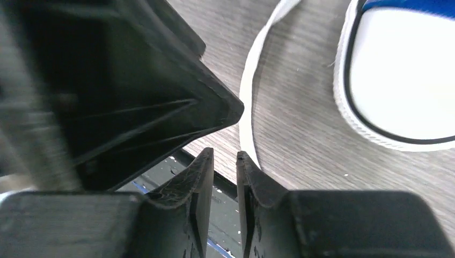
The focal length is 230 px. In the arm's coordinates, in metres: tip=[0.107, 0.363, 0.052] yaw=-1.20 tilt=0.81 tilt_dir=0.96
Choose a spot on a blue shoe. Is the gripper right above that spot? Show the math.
Blue shoe: pixel (394, 78)
Going straight down, the gripper lands at: (248, 142)
Offset right in the image ≈ 0.084 m
Offset up in the image ≈ 0.050 m
Image right, in the arm's axes = (cos(yaw), sin(yaw)) = (cos(-1.20), sin(-1.20)) = (0.362, -0.932)
Image up, in the arm's axes = (-sin(yaw), cos(yaw)) = (0.932, 0.362)
Move = offset right · image right + offset up · image up = 0.084 · (0.362, -0.932) + 0.050 · (0.932, 0.362) = (0.077, -0.060) m
Target = tip + move = (0.107, 0.363) + (0.077, -0.060) = (0.184, 0.303) m
Length of the move = √(0.077² + (-0.060)²) = 0.098 m
Lined up (within 0.02 m)? 0.098 ≥ 0.02, so no
